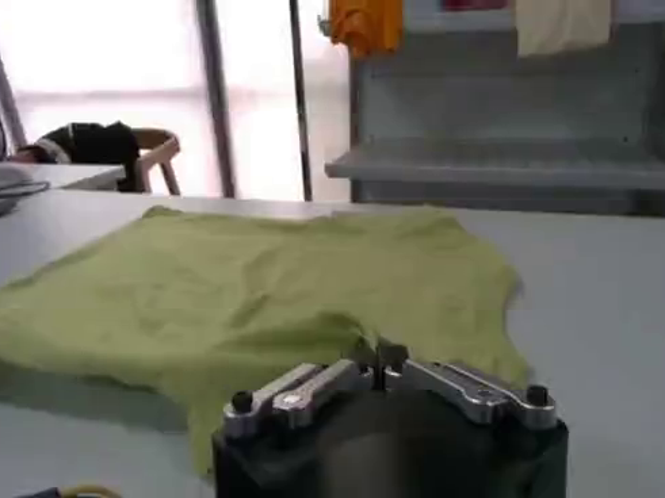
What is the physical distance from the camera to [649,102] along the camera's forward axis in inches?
49.39

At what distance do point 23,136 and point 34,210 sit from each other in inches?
82.02

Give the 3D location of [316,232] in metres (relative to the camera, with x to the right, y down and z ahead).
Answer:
(-0.020, -0.022, 0.589)

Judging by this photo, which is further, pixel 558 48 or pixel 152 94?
pixel 152 94

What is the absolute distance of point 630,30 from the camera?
1202mm

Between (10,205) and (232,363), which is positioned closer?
(232,363)

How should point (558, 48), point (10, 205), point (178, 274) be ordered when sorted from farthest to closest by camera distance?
point (558, 48), point (10, 205), point (178, 274)

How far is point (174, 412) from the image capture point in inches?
11.51

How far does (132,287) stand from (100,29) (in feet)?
6.758

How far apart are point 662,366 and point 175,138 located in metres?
1.815

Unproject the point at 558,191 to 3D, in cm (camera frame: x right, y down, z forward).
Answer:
(72.8, -18.5, 139.4)

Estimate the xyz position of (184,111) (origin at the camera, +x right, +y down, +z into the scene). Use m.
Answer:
(-0.662, -0.619, 2.081)

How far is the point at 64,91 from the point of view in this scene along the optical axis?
226.0cm

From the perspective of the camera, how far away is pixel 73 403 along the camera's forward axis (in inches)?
12.10

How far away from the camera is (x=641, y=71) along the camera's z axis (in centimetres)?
123.7

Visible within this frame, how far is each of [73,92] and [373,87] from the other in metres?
1.576

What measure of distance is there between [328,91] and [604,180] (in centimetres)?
105.1

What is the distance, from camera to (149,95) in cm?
210.9

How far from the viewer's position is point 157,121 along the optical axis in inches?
84.62

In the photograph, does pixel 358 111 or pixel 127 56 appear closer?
pixel 358 111

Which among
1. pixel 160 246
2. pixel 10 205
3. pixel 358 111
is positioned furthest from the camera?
pixel 358 111

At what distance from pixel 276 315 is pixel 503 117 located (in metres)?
1.269

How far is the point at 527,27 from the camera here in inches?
38.78
